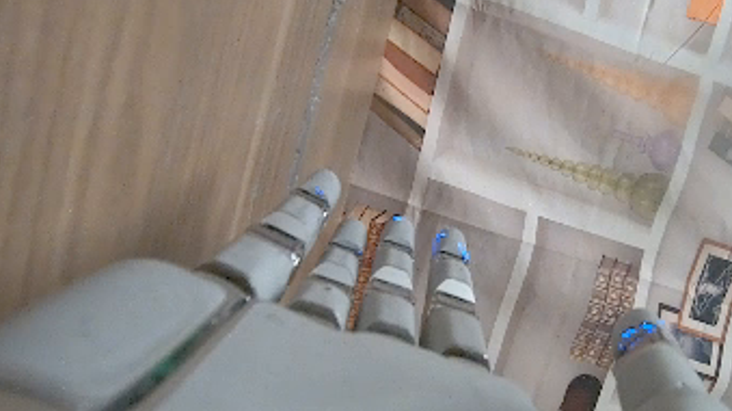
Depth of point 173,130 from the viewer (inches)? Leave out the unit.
7.0
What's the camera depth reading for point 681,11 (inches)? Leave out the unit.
20.4
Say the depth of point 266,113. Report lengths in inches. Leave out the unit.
10.2
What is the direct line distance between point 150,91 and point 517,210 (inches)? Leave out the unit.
19.1
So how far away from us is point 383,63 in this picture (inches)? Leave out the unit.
22.7
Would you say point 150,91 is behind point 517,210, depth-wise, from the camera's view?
nope
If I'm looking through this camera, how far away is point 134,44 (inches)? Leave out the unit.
5.8
